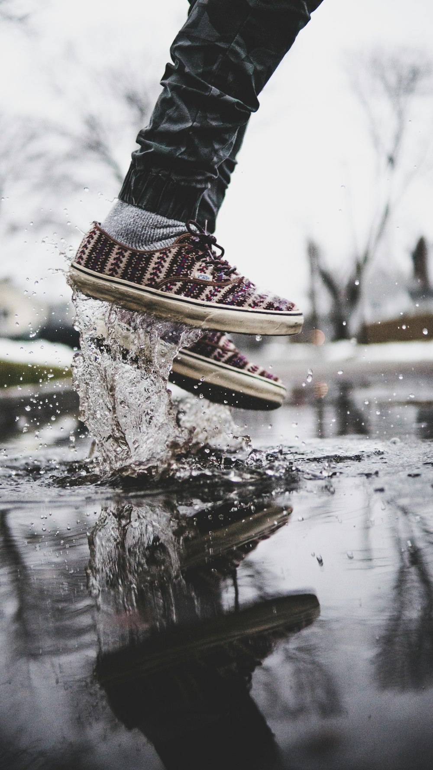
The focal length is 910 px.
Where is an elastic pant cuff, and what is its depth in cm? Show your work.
Position in the image: (161, 194)
Edges: (123, 183), (198, 206)
Span in pixels = sqrt((198 - 123)^2 + (206 - 183)^2) = 78 px
Physical span ≈ 9.4 cm
Depth = focal length * physical span / span in pixels = 910 * 9.4 / 78 = 109.7 cm
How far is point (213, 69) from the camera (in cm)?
103.6
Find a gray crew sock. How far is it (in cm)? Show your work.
Position in the image: (140, 227)
Edges: (104, 219), (185, 232)
Span in pixels = sqrt((185 - 104)^2 + (232 - 219)^2) = 82 px
Physical span ≈ 9.9 cm
Depth = focal length * physical span / span in pixels = 910 * 9.9 / 82 = 109.9 cm
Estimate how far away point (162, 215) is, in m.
1.100
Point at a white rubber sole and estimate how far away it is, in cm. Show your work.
Position in the image: (185, 307)
Edges: (72, 281), (300, 329)
Span in pixels = sqrt((300 - 72)^2 + (329 - 281)^2) = 233 px
Physical span ≈ 28.4 cm
Depth = focal length * physical span / span in pixels = 910 * 28.4 / 233 = 110.9 cm
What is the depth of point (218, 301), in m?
1.111
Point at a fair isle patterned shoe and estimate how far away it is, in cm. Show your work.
Position in the image: (180, 285)
Edges: (76, 255), (302, 317)
Span in pixels = sqrt((302 - 76)^2 + (317 - 255)^2) = 234 px
Physical span ≈ 28.5 cm
Depth = focal length * physical span / span in pixels = 910 * 28.5 / 234 = 110.8 cm
